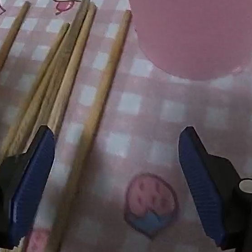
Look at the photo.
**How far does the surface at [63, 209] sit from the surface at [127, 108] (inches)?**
That's roughly 2.6 in.

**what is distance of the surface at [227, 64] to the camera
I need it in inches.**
Maybe 5.6 in.

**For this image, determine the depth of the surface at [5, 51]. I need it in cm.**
18.8 cm.

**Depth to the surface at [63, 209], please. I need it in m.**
It's roughly 0.140 m from the lens.

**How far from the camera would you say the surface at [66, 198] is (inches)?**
5.6 in from the camera.

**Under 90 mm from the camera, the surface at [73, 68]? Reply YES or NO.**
NO

